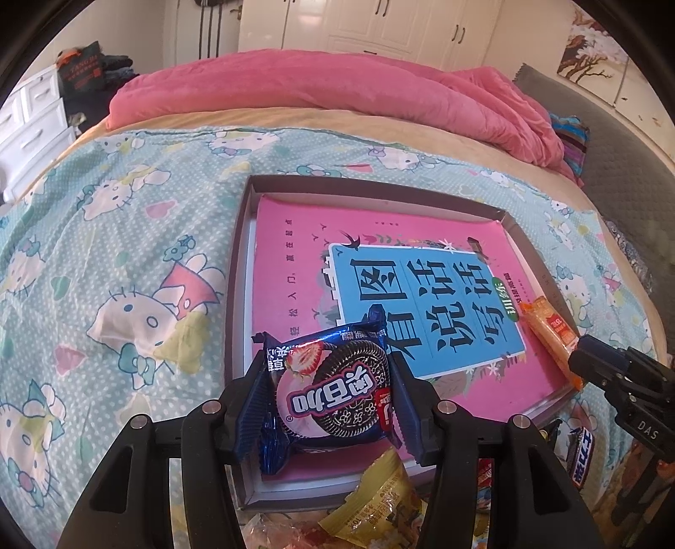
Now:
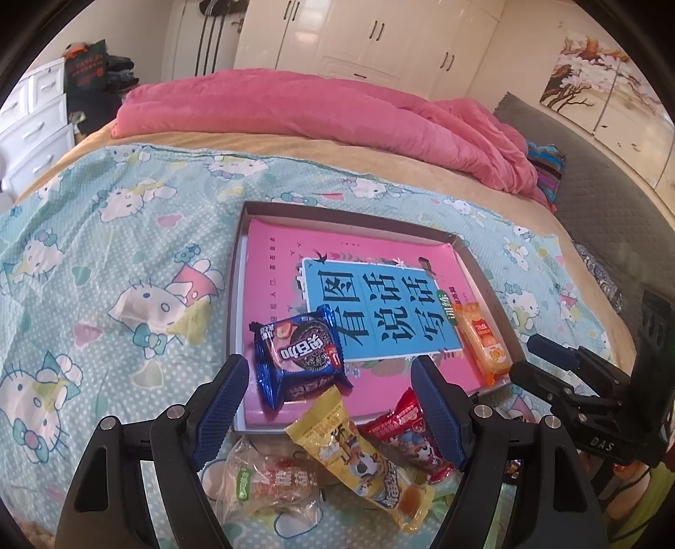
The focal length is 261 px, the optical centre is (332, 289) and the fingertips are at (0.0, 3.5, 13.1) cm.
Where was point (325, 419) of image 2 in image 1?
[376, 497]
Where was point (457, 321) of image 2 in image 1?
[520, 316]
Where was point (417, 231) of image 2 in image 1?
[462, 205]
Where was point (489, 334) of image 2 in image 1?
[566, 329]
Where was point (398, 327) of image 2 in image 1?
[455, 329]
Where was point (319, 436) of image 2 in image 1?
[370, 524]
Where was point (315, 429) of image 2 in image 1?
[363, 514]
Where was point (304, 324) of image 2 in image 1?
[346, 347]
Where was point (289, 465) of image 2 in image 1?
[323, 542]
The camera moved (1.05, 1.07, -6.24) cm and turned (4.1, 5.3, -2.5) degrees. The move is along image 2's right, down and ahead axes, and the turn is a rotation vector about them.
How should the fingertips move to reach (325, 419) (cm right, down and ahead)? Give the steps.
Match in image 1: (376, 497)
Lens distortion: too large to triangulate
Depth by eye ~ 12.8 cm
Right of the camera ~ -0.4 cm
Down from the camera ~ 7.0 cm
From the fingertips = (right, down, depth) - fingertips = (-0.4, 7.0, 12.8) - (0.0, 3.5, 13.1) = (-0.4, 3.5, -0.3) cm
If I closed now, would that point be between the fingertips? no
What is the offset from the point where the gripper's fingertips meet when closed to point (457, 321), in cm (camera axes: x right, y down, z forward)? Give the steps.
Match in image 1: (520, 316)
Lens distortion: too large to triangulate
Depth by eye ~ 26.7 cm
Right of the camera ~ 14.0 cm
Down from the camera ~ 3.5 cm
From the fingertips = (right, down, depth) - fingertips = (14.0, 3.5, 26.7) - (0.0, 3.5, 13.1) = (14.0, 0.0, 13.6) cm
If I closed now, would that point be between the fingertips? no
